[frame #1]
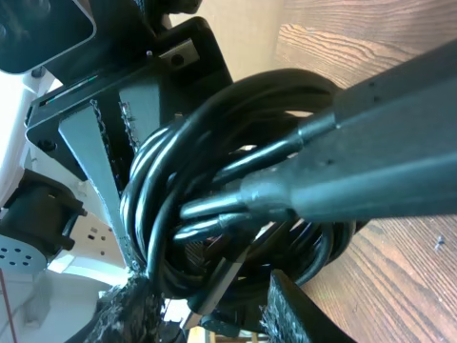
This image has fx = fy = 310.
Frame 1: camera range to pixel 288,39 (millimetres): 683
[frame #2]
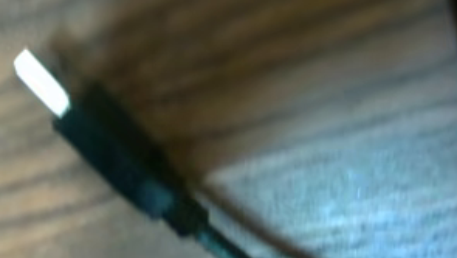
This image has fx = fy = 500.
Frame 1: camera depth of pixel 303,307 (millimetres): 69
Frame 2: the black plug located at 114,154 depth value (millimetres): 101
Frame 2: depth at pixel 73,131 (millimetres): 101
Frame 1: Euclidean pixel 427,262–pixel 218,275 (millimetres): 216
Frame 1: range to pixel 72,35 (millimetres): 109
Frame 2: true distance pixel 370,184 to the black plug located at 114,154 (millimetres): 51
